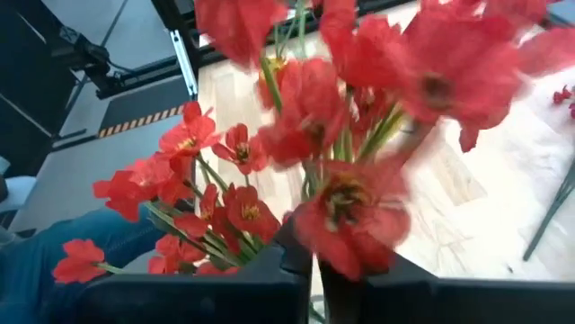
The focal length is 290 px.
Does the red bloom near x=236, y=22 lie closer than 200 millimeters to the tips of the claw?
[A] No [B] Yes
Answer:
[B] Yes
